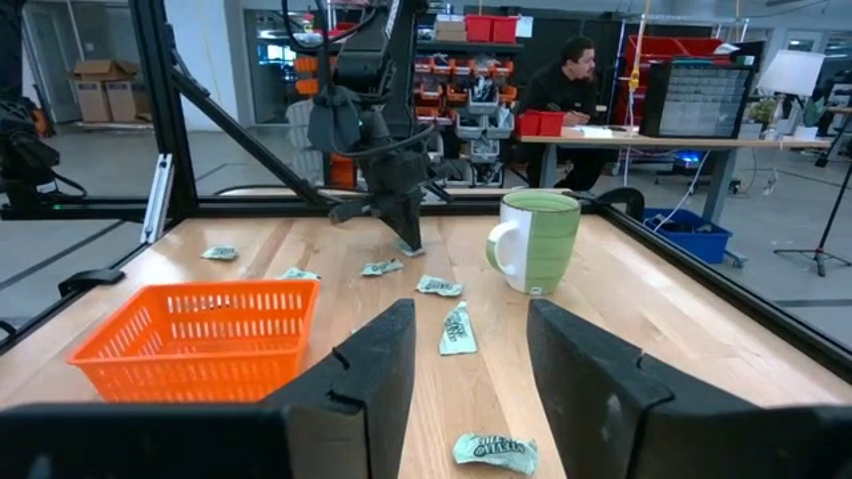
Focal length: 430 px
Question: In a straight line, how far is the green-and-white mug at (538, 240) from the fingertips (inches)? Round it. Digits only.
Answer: 14

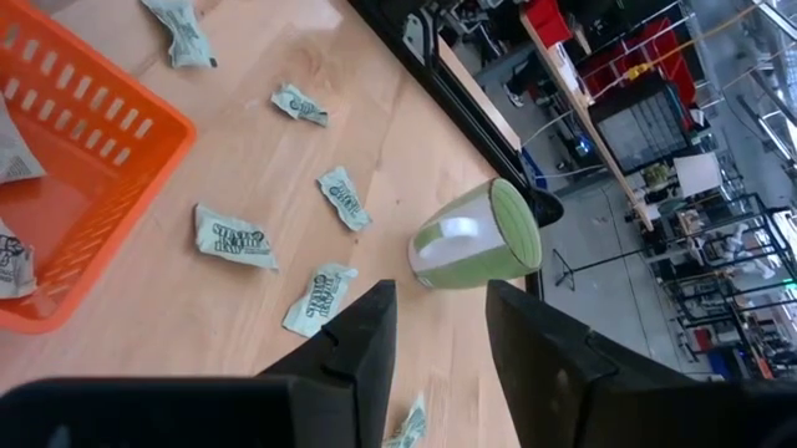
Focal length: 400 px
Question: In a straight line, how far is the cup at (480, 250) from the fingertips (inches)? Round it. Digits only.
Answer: 9

